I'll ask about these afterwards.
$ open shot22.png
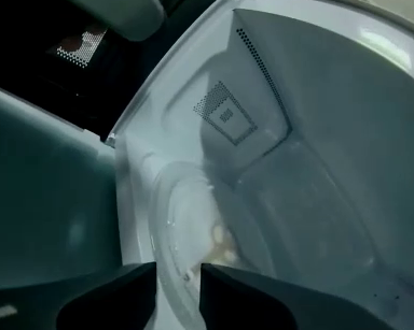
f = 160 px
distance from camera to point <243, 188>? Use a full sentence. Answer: The distance between the lens and point <243, 188> is 365mm.
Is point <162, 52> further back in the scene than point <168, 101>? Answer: nope
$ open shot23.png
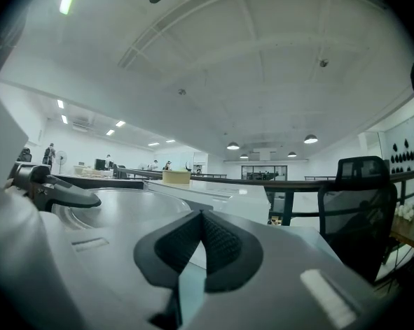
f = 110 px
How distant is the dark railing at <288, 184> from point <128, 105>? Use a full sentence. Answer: The distance from point <128, 105> to the dark railing at <288, 184> is 3367mm.
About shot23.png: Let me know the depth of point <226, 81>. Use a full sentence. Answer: The z-distance from the camera to point <226, 81> is 2436mm.
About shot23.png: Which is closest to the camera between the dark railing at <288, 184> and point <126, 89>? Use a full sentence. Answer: For the dark railing at <288, 184> versus point <126, 89>, closer to the camera is the dark railing at <288, 184>.
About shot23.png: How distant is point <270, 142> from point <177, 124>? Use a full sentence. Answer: Taking depth into account, point <177, 124> and point <270, 142> are 4781mm apart.
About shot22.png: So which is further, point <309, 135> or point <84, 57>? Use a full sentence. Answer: Of the pair point <309, 135> and point <84, 57>, the one farther out is point <309, 135>.
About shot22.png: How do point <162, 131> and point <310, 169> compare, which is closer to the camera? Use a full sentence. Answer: Weighing point <162, 131> against point <310, 169> for camera distance, the nearer is point <162, 131>.
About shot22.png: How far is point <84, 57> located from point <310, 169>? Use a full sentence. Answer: The actual distance between point <84, 57> and point <310, 169> is close to 379mm.
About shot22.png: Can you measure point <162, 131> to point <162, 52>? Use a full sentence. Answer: Measured in 3D, the distance from point <162, 131> to point <162, 52> is 102mm.
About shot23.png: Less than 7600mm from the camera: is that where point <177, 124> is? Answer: yep
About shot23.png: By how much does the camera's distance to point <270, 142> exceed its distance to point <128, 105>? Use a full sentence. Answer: Relative to the camera, point <270, 142> is deeper than point <128, 105> by 3138mm.
